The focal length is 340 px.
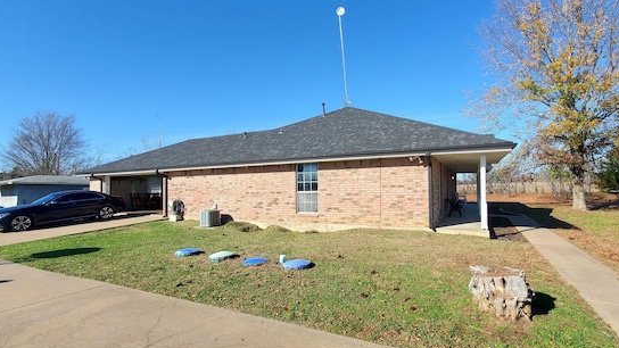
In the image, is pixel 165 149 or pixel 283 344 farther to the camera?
pixel 165 149

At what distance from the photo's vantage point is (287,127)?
1691 centimetres

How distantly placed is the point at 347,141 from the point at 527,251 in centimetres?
657

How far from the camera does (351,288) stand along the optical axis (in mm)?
5197

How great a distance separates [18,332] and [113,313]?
941mm

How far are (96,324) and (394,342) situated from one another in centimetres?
357

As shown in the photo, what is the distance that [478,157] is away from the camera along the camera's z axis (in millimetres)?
12074

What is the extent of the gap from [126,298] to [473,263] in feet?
20.1

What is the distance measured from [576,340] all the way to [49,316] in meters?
6.26

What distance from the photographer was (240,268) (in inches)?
260

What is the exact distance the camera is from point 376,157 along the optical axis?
1076 cm

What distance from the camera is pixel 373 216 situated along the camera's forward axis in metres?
11.1

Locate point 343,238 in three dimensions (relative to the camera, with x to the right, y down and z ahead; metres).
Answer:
(0.98, 1.84, 9.68)

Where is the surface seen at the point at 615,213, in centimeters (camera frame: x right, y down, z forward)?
(1617, 208, 1734)

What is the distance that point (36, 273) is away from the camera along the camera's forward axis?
274 inches

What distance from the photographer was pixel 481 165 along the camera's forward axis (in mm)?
10465

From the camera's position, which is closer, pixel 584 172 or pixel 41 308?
pixel 41 308

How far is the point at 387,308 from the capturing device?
14.3 ft

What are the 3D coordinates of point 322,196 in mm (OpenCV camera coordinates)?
(484, 791, 12016)

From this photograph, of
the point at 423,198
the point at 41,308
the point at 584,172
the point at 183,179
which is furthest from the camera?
the point at 584,172

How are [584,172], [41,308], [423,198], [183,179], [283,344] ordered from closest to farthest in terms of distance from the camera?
[283,344] → [41,308] → [423,198] → [183,179] → [584,172]

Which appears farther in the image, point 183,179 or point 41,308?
point 183,179

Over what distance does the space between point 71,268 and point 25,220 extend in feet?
30.9
